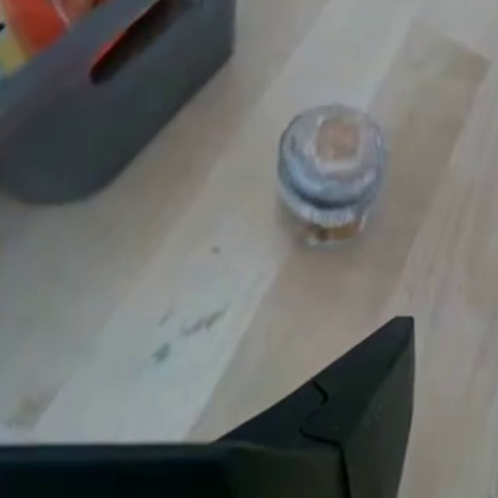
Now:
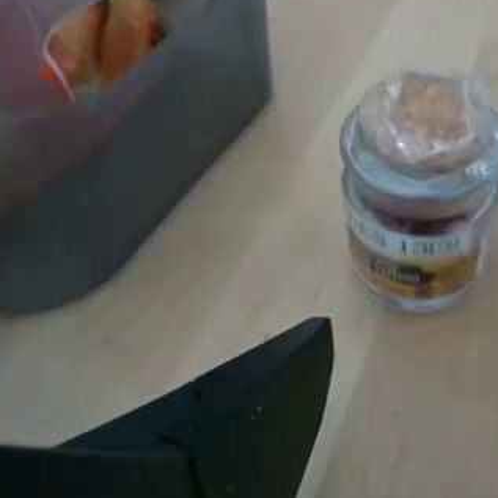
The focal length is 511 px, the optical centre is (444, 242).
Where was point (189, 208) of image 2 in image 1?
[162, 138]
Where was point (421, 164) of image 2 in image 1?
[327, 175]
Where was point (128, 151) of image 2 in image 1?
[127, 104]
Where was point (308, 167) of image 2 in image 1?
[256, 119]
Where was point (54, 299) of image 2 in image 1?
[65, 197]
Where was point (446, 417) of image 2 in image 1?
[324, 313]
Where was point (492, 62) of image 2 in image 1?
[415, 50]
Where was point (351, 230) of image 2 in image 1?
[280, 195]
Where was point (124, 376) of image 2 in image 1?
[116, 257]
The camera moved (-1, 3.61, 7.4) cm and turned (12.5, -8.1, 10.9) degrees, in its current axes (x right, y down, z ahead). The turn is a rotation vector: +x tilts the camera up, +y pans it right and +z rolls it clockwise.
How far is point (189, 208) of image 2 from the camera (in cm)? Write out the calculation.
In image 1: (162, 138)
Lens distortion: small
Without the rotation = (162, 138) rotated by (-12.5, 8.1, -10.9) degrees = (249, 298)
Parallax in y = 298 - 208 = 90 px
Pixels from centre = 298 - 242 = 56 px
Depth = (focal length * move down - pixels from centre * move ahead) / parallax = (511 * 3.61 - 56 * 7.4) / 90 = (1844.71 - 414.4) / 90 = 1430.31 / 90 = 15.9 cm
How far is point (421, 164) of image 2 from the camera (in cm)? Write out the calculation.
In image 1: (327, 175)
Lens distortion: small
Without the rotation = (327, 175) rotated by (-12.5, 8.1, -10.9) degrees = (401, 303)
Parallax in y = 303 - 164 = 139 px
Pixels from centre = 303 - 242 = 61 px
Depth = (focal length * move down - pixels from centre * move ahead) / parallax = (511 * 3.61 - 61 * 7.4) / 139 = (1844.71 - 451.4) / 139 = 1393.31 / 139 = 10.0 cm
